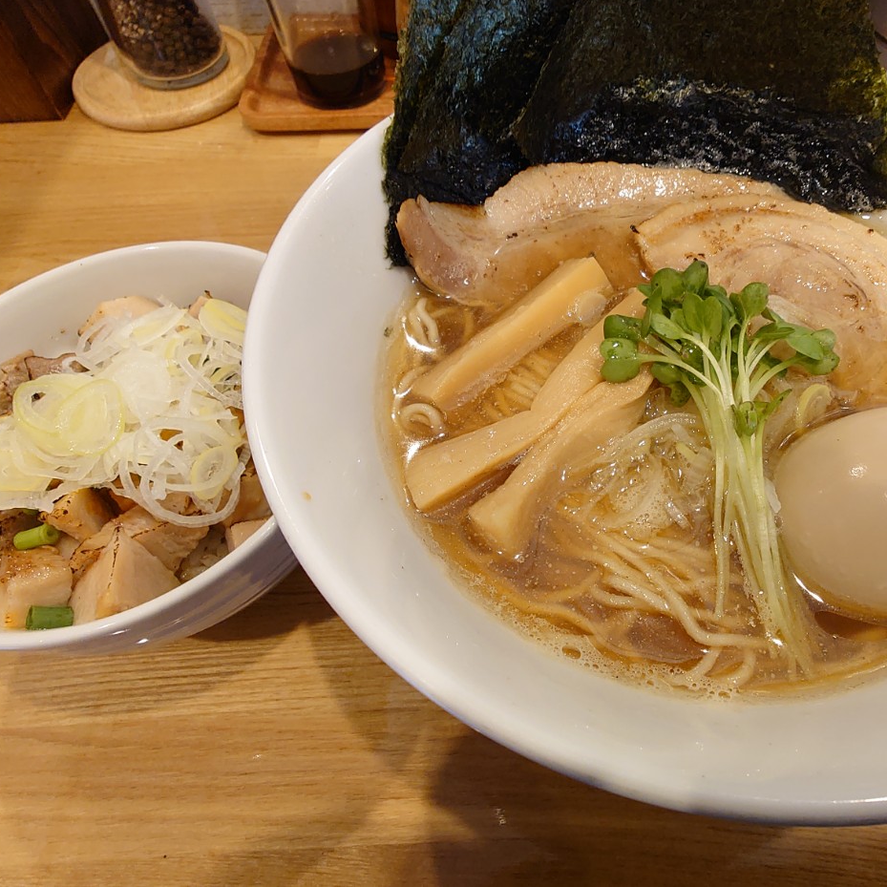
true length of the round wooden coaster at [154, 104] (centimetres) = 7
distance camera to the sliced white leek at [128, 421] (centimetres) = 24
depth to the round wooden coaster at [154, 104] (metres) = 0.38
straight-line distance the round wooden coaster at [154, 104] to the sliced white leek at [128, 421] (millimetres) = 198
